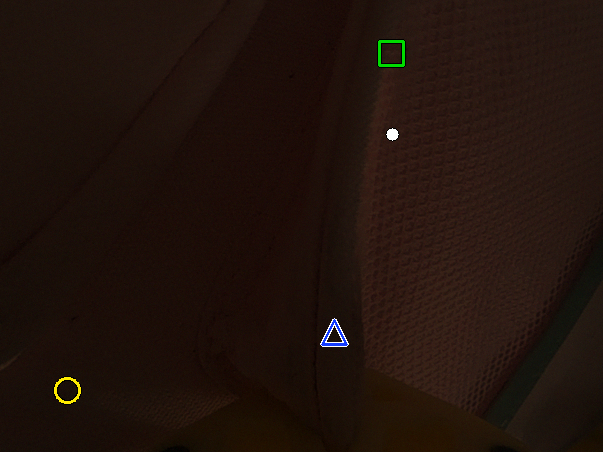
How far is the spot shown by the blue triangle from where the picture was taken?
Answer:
About 7.7 cm from the camera.
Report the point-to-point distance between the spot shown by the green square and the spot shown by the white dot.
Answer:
1.6 cm
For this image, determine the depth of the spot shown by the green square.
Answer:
8.2 cm or so.
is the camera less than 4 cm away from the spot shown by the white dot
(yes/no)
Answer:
No.
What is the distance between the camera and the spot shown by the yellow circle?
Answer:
I'd estimate 9.6 cm.
